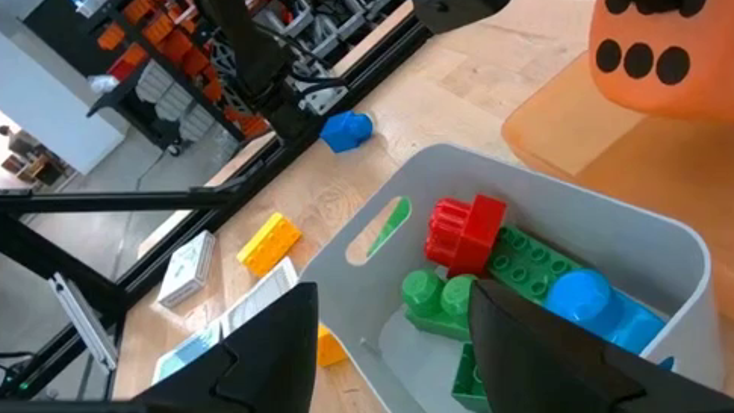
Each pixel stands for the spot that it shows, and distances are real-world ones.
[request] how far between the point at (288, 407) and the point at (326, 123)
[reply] 0.595m
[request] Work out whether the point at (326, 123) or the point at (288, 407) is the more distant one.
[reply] The point at (326, 123)
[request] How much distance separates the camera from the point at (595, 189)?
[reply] 0.324m
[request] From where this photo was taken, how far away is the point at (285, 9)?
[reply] 2.159m
